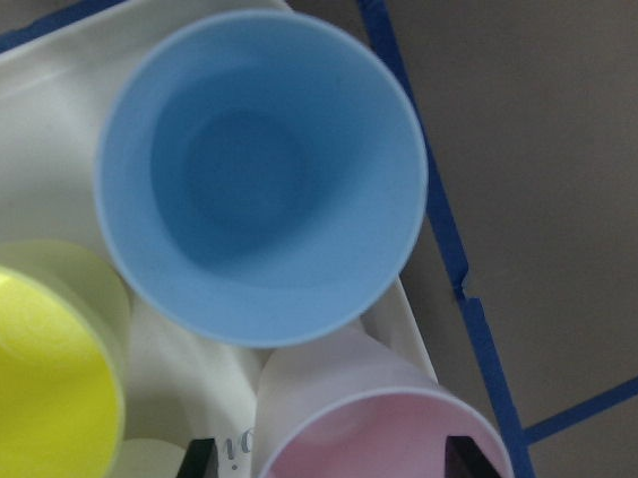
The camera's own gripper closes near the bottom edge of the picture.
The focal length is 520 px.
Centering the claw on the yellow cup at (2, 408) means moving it 104 millimeters left and 14 millimeters up.
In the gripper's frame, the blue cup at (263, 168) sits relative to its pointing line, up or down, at 92 millimeters up.
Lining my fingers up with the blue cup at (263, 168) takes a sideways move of 22 millimeters left.
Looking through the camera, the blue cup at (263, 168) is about 193 millimeters away.
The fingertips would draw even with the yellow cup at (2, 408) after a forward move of 7 millimeters.
